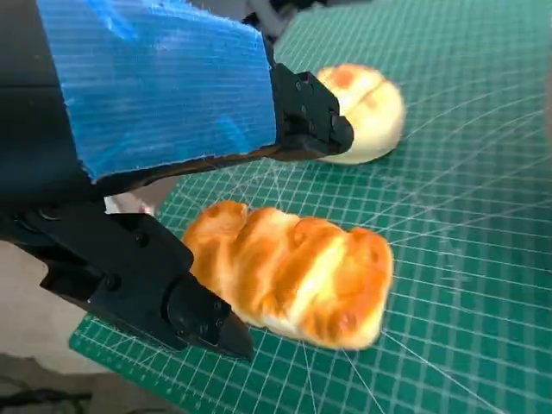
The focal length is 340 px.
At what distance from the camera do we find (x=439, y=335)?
15.5cm

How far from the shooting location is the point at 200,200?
25.8cm

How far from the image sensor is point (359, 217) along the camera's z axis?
20.7 centimetres

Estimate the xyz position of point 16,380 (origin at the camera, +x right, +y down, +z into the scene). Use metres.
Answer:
(-0.452, 0.300, 0.587)

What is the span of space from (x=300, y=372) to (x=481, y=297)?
0.094 metres

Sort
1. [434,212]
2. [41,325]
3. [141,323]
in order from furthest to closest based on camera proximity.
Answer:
[41,325]
[434,212]
[141,323]

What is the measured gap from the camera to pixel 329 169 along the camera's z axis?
9.42 inches

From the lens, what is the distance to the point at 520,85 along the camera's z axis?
235mm

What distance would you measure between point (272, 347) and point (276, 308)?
1.41 inches

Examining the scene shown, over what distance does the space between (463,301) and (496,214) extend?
0.056m

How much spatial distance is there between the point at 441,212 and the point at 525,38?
185mm

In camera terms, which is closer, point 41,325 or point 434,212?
point 434,212

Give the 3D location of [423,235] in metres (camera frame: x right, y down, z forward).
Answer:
(0.083, 0.014, 0.188)

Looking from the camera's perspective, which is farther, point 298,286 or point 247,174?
point 247,174

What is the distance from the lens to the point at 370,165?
231mm

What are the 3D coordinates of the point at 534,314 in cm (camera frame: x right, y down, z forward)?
(11.5, 4.7, 14.8)

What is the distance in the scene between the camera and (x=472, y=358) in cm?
14.6

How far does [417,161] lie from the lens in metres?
0.221

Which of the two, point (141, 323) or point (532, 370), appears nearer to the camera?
point (141, 323)

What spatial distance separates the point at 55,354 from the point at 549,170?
2.100ft

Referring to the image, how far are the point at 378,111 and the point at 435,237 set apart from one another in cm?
8.5

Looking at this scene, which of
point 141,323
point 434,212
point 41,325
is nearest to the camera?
point 141,323

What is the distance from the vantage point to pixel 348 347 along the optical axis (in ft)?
0.466
